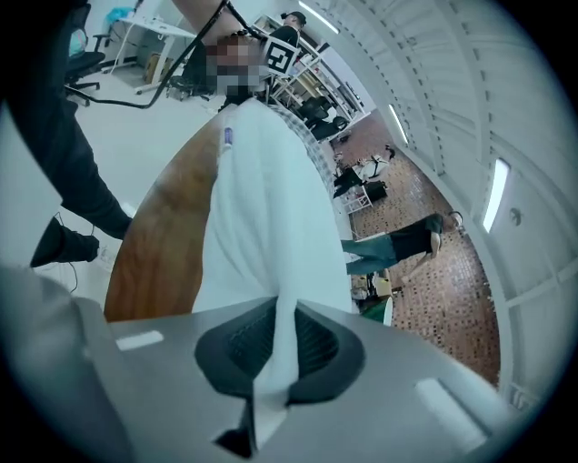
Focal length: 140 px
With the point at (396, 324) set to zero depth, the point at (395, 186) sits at 1.55m.
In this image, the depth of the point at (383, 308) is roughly 1.76m.
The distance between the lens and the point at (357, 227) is 3.68m.
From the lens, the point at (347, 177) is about 2.85m away.
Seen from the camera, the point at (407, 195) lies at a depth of 3.04m.
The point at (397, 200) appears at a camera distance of 3.20m.
